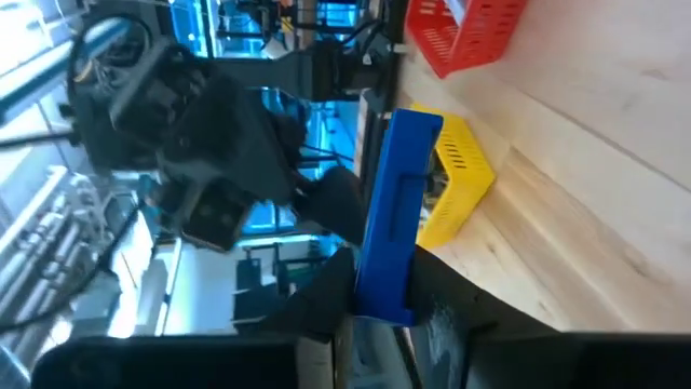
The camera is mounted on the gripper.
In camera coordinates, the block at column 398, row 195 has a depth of 10.0 cm.
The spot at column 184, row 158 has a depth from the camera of 18.1 cm.
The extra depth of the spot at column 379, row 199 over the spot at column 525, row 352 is 5.6 cm.
